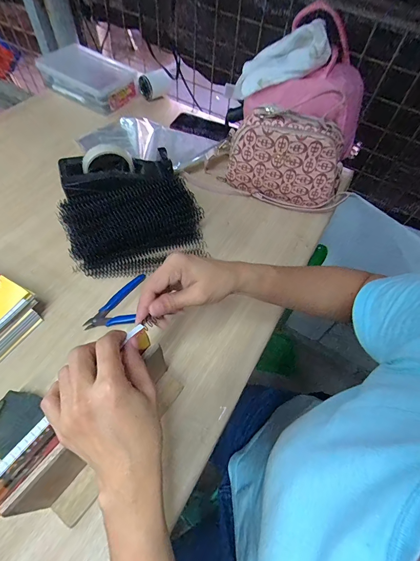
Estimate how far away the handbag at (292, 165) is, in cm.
59.0
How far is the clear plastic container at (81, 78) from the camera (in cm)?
79.6
